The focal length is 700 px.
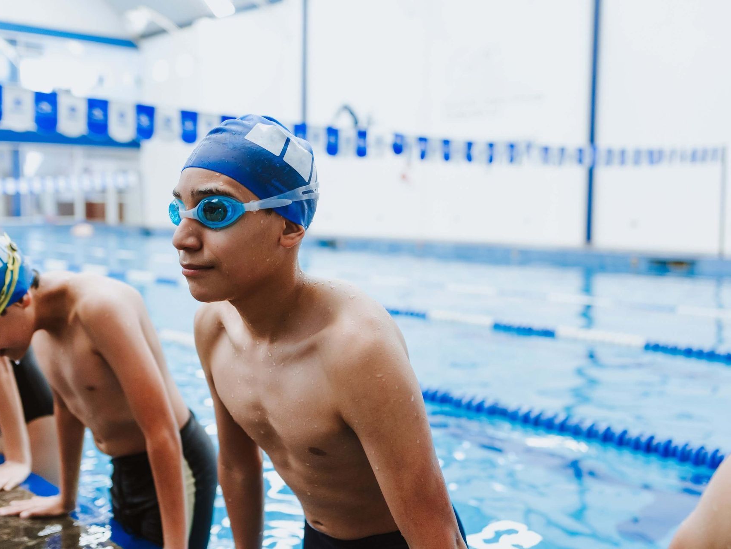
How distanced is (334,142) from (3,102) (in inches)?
184

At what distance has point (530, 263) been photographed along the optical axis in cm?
1303

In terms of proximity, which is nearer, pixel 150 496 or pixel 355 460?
pixel 355 460

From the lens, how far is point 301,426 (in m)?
1.33

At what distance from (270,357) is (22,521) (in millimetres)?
1271

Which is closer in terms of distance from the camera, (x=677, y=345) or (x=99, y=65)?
(x=677, y=345)

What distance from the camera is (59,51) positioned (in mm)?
24132

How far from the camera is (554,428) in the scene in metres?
4.52

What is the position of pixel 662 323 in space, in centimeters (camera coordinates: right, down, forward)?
(317, 52, 760)

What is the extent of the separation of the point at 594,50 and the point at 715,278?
521 cm

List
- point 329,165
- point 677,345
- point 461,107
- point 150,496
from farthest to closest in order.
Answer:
point 329,165
point 461,107
point 677,345
point 150,496

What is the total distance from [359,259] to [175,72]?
13.3 m

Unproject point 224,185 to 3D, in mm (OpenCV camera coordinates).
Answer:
(-244, -155, 1217)

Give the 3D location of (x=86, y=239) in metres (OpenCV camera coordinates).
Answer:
(-8.09, -1.02, 20.26)

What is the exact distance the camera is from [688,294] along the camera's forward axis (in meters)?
9.39

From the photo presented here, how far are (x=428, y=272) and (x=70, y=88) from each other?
18008 mm

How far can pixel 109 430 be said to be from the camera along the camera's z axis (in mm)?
2240

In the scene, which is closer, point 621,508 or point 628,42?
point 621,508

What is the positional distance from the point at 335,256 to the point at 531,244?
13.2 feet

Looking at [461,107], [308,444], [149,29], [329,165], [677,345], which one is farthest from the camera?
[149,29]

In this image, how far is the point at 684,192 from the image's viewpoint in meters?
12.7

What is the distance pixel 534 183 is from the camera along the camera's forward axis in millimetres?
14739

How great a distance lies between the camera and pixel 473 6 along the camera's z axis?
1554 cm
